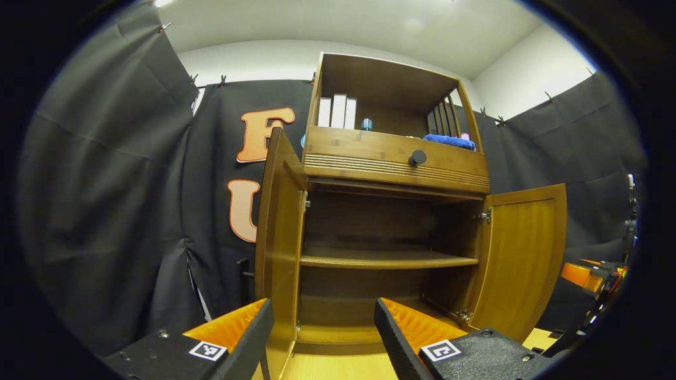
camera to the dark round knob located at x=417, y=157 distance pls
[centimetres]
Approx. 48.3 cm.
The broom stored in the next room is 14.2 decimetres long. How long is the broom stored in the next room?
14.2 decimetres
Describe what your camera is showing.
A tall wooden cabinet stands in front of dark hanging curtains, with my gripper's two orange-padded fingers at the bottom of the view.
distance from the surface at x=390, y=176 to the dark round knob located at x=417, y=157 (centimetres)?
Approx. 8.7 cm.
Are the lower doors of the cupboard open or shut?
Both lower doors are open.
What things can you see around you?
I can see a wooden cabinet, dark curtains, large orange-edged letters, a rolled blue item, some white upright objects and two gripper fingers with printed markers.
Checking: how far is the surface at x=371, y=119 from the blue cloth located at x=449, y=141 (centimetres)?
Approx. 47.0 cm.
